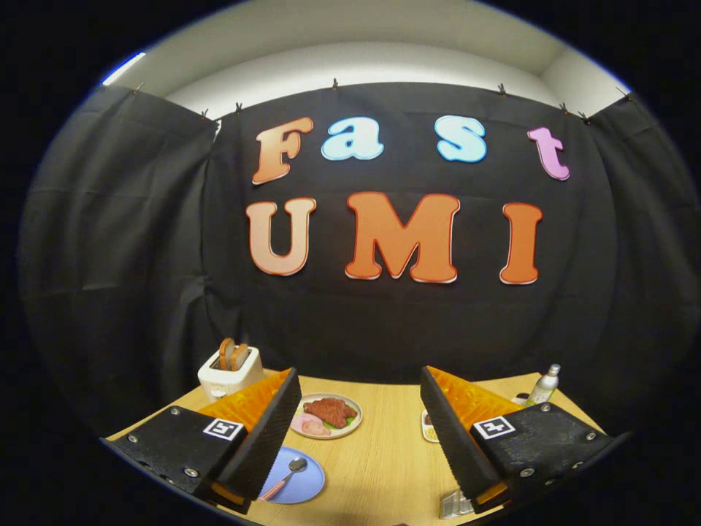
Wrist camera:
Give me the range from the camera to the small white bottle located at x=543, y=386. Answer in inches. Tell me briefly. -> 13.0 inches.
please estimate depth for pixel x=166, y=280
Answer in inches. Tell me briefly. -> 29.3 inches from the camera.
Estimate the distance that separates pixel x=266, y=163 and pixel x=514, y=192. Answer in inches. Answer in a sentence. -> The distance is about 35.7 inches.
